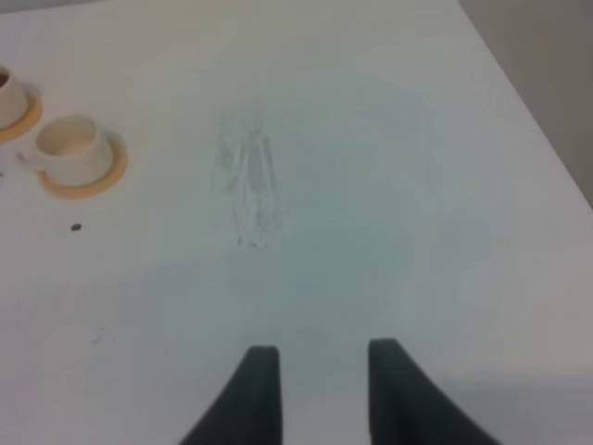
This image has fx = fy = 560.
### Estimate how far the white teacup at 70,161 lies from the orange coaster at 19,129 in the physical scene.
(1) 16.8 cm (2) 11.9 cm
2

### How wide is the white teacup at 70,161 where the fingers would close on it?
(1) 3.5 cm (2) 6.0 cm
2

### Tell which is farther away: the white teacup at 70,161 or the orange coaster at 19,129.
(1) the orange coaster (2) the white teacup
1

